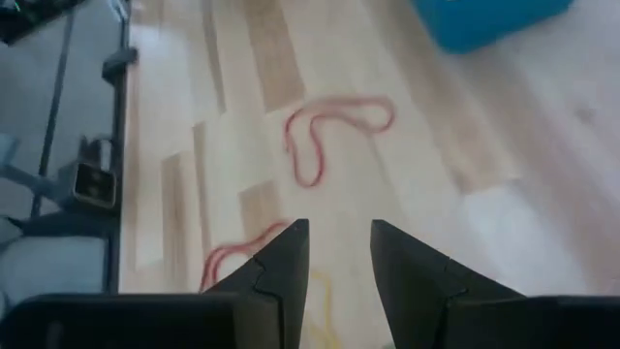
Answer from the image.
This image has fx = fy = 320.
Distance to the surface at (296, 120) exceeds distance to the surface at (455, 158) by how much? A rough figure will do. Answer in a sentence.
With the surface at (455, 158) set to zero depth, the surface at (296, 120) sits at 6 cm.
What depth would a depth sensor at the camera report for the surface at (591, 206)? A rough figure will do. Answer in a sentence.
The estimated depth of the surface at (591, 206) from the camera is 20 cm.
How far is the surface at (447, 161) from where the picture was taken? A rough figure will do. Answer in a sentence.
Along the camera's viewing axis, the surface at (447, 161) is 25 cm out.
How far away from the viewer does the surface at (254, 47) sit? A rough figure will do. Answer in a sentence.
The surface at (254, 47) lies at roughly 37 cm from the camera.
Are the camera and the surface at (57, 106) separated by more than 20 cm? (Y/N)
Y
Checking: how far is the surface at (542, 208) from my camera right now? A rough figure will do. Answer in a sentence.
Looking through the camera, the surface at (542, 208) is about 21 cm away.
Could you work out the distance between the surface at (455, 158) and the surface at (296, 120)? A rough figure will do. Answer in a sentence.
In the real scene, the surface at (455, 158) and the surface at (296, 120) are separated by 15 cm, point to point.
